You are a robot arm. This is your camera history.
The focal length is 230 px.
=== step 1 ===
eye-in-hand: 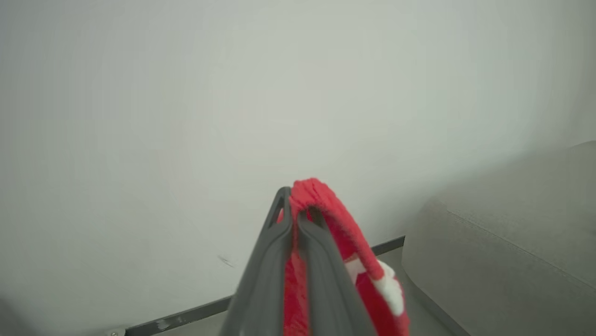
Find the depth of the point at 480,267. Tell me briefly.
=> It's roughly 443 millimeters from the lens.
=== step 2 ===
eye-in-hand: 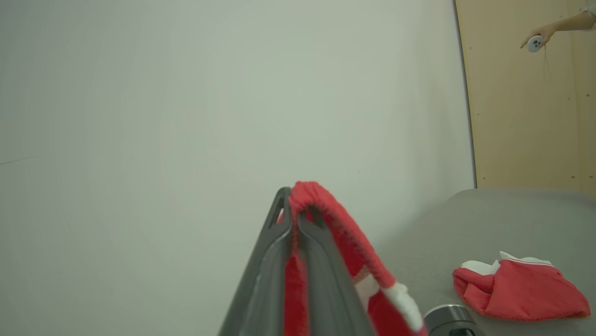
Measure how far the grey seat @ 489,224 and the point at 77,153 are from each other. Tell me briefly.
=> They're about 1277 millimeters apart.
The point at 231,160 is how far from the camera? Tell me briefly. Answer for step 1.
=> Around 570 millimeters.
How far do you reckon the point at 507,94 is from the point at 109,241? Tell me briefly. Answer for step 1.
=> Looks like 1325 millimeters.
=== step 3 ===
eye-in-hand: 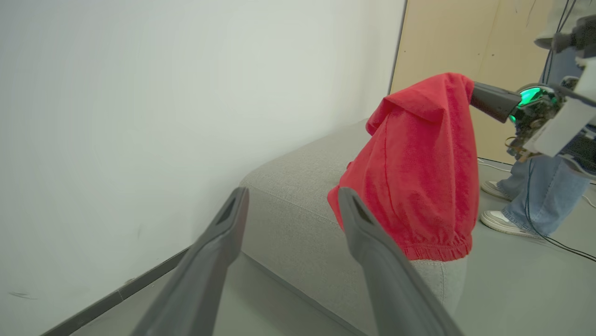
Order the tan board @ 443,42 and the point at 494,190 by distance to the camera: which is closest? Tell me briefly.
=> The point at 494,190 is in front.
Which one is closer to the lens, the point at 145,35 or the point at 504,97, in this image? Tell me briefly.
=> It looks like the point at 504,97 is nearer.
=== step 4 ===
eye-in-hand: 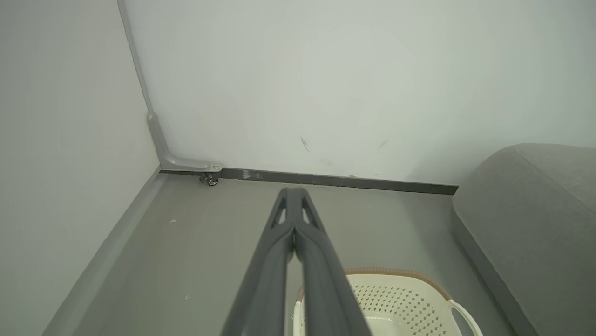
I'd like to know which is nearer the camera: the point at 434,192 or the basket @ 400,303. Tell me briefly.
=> The basket @ 400,303 is nearer the lens.
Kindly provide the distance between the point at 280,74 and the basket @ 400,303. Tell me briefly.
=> Looks like 691 millimeters.
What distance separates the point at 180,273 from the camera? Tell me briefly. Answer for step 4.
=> I'd say 594 millimeters.
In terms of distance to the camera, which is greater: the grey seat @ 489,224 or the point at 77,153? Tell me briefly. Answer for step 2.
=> The more distant is the grey seat @ 489,224.
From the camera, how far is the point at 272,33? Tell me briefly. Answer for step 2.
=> 754 millimeters.
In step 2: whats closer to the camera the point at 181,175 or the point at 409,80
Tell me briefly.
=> The point at 181,175 is nearer the lens.
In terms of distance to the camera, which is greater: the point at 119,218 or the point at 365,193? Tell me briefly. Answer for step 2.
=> Looks like the point at 365,193.
